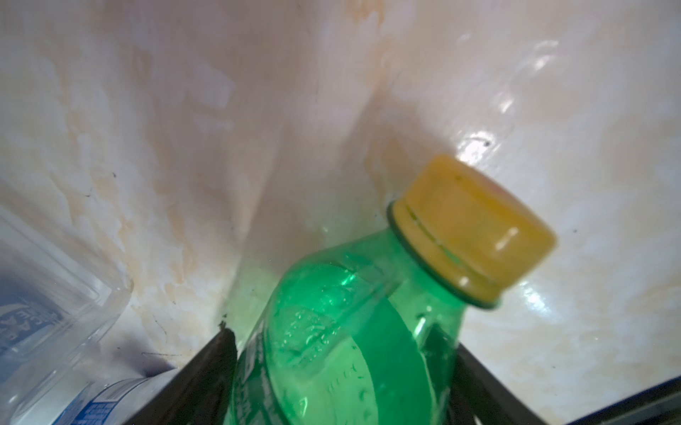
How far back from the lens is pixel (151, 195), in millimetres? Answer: 108
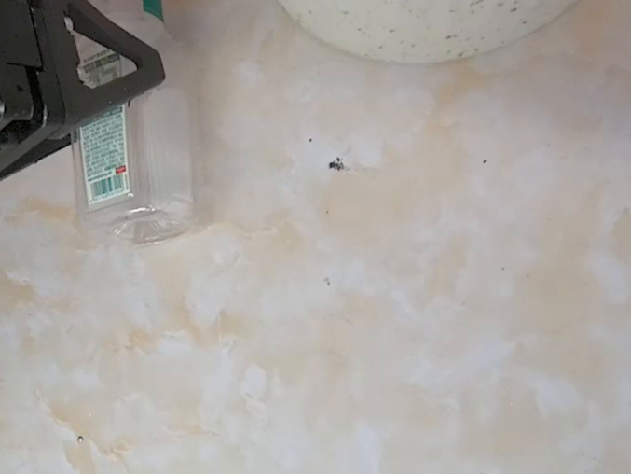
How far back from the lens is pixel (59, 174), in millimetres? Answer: 381
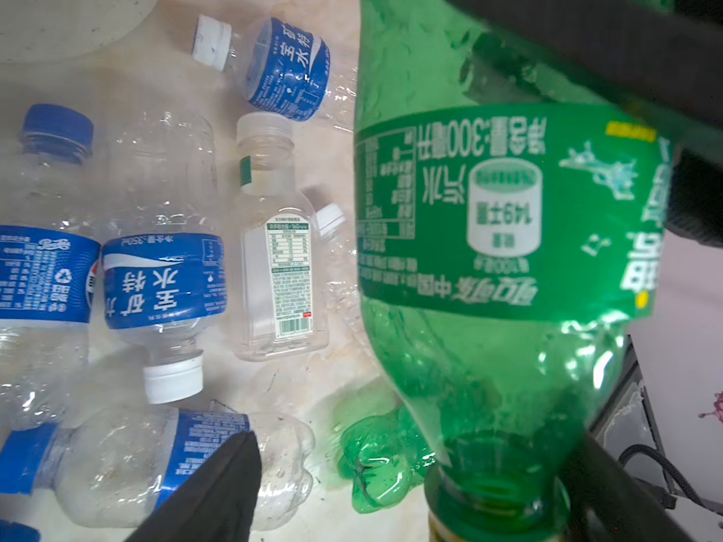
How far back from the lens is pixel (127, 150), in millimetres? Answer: 279
